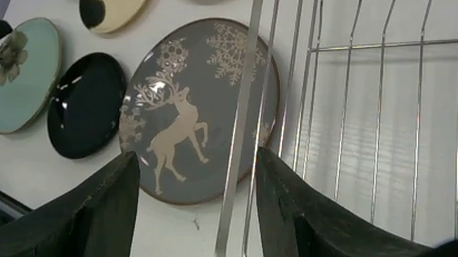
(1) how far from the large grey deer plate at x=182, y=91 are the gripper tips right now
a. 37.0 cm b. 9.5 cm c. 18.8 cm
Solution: a.
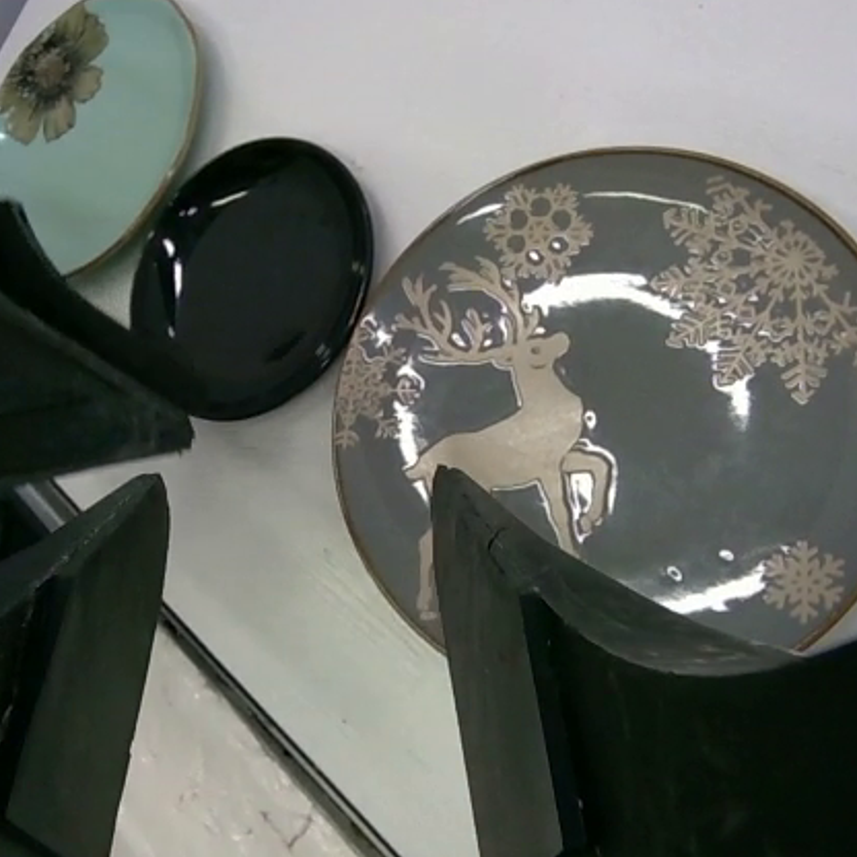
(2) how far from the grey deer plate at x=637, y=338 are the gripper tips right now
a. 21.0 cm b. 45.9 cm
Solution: a.
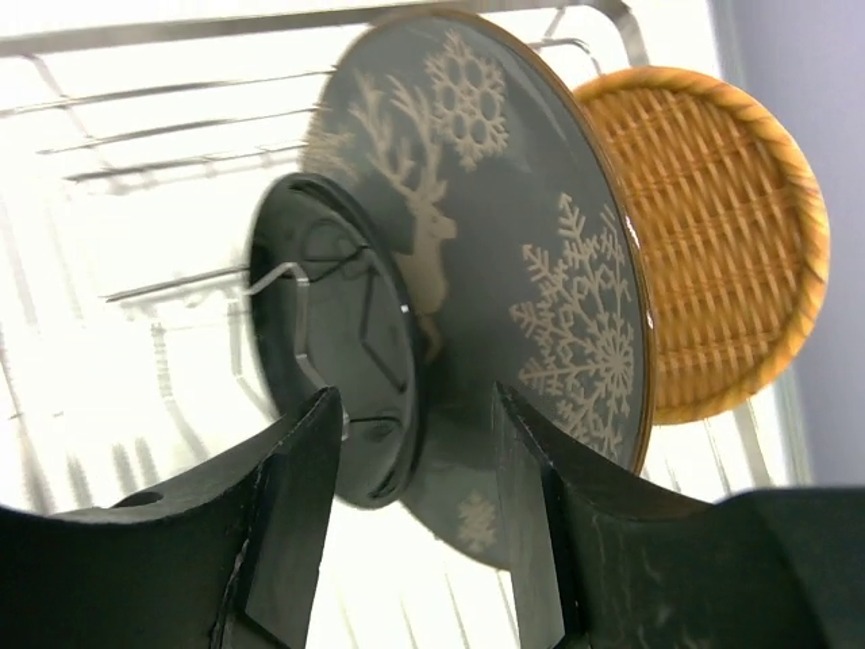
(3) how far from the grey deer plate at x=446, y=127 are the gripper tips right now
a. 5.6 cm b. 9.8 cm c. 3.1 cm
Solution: b.
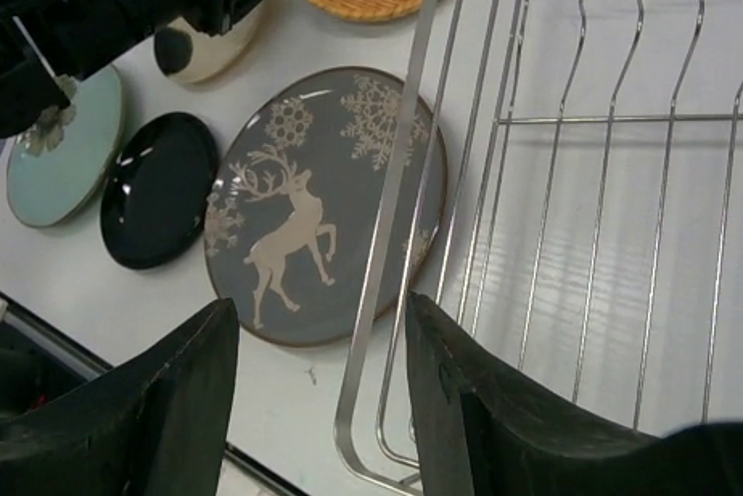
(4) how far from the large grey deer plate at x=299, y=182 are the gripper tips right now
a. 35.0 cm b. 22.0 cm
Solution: a.
